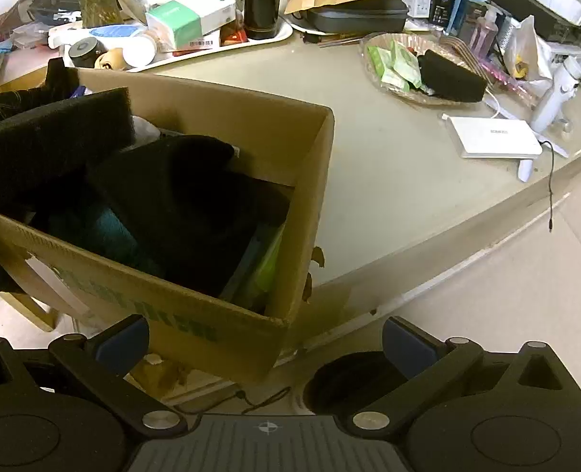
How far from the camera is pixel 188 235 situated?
0.691ft

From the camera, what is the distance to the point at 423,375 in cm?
7.4

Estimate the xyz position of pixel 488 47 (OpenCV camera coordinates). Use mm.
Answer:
(461, -428, 649)

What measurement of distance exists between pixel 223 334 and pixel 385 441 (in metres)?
0.144

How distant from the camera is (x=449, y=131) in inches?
20.51

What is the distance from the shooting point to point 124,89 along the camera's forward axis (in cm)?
21.5

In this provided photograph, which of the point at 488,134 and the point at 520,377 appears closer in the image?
the point at 520,377

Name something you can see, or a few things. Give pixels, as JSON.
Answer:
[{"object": "box", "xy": [300, 205]}]

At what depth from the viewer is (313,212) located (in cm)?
19.3

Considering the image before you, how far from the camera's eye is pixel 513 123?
50.5 centimetres

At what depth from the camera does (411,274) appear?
47.9cm

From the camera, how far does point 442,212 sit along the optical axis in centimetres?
43.9

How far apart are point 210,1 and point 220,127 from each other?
1.318 feet

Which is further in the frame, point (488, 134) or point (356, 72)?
point (356, 72)

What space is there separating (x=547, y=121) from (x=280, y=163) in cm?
51.4

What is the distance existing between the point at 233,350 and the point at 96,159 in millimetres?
154

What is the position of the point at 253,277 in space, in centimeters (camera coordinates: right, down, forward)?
(-2.5, 2.9, 24.9)

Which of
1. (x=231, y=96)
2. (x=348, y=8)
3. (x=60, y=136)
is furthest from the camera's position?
(x=348, y=8)
